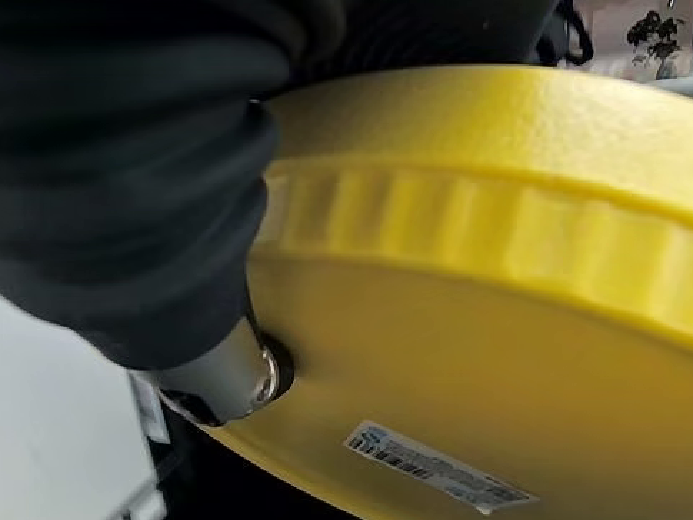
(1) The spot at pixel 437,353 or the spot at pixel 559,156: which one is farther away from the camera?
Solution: The spot at pixel 437,353 is the more distant one.
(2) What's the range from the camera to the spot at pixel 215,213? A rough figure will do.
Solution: The depth is 7 cm.
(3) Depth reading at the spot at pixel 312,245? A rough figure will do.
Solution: About 8 cm.
